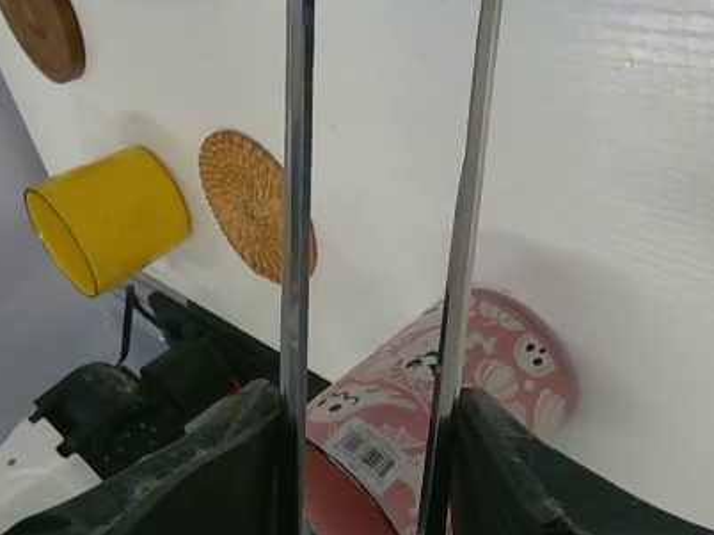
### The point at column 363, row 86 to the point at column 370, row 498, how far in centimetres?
18.0

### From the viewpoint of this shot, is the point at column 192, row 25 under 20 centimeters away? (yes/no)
no

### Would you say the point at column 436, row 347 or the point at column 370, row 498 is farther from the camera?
point at column 436, row 347

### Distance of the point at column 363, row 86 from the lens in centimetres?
32.0

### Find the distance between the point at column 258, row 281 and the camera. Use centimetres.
50.2

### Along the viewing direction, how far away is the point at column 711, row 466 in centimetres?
28.2

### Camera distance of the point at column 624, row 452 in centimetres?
31.5

